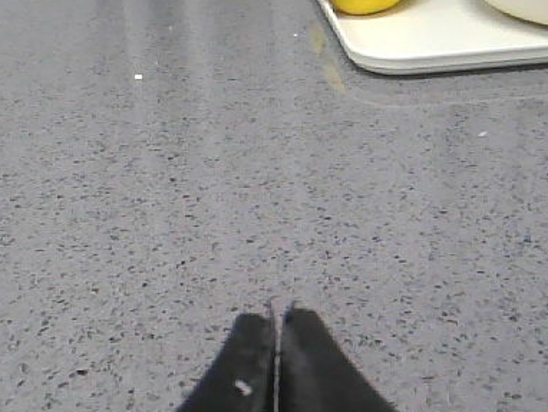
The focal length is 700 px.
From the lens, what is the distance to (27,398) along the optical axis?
201 millimetres

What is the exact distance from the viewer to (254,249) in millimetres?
259

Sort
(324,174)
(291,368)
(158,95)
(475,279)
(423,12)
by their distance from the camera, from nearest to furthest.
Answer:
(291,368) < (475,279) < (324,174) < (158,95) < (423,12)

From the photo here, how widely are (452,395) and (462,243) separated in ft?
0.241

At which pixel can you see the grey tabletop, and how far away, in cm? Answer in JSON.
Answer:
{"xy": [72, 197], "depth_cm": 30.2}

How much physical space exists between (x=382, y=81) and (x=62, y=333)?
0.250 meters

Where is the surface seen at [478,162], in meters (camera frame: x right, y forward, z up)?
(0.089, 0.306, 0.019)

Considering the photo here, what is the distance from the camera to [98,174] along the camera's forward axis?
0.320 meters

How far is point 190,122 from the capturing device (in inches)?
14.46

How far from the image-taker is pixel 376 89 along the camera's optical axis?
0.393 metres

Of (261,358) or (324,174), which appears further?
(324,174)

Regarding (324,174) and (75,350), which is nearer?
(75,350)

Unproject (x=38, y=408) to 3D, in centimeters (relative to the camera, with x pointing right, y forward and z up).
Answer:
(-6.5, 19.7, -5.6)

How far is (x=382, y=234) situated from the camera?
26.2cm

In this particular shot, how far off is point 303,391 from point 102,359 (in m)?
0.133

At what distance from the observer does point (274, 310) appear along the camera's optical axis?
228mm

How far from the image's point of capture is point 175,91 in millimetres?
409

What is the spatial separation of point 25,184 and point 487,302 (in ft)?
0.672
